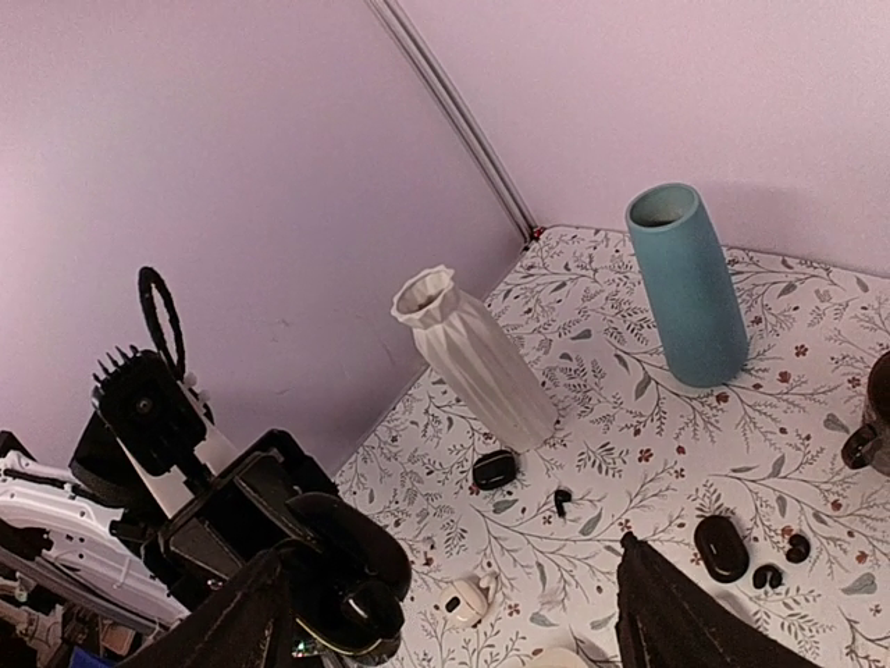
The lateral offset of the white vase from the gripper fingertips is 0.5 inches to the right.
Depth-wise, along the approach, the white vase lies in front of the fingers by 13.0 inches.
